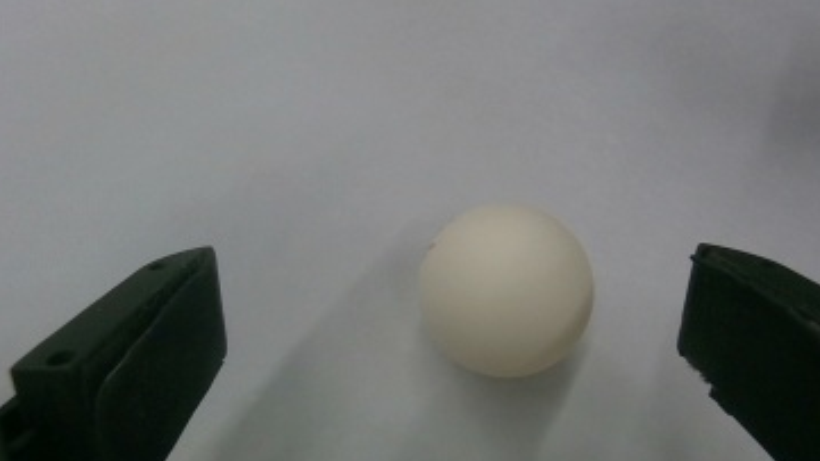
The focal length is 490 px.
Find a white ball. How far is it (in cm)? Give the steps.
Pixel: (503, 273)
Edge pixels: (421, 291), (591, 291)
Span in the image = 591 - 421 = 170 px
Real span ≈ 3.7 cm
Depth = focal length * real span / span in the image = 490 * 3.7 / 170 = 10.7 cm
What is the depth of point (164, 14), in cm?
21.8
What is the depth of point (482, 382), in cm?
12.4
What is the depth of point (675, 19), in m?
0.255
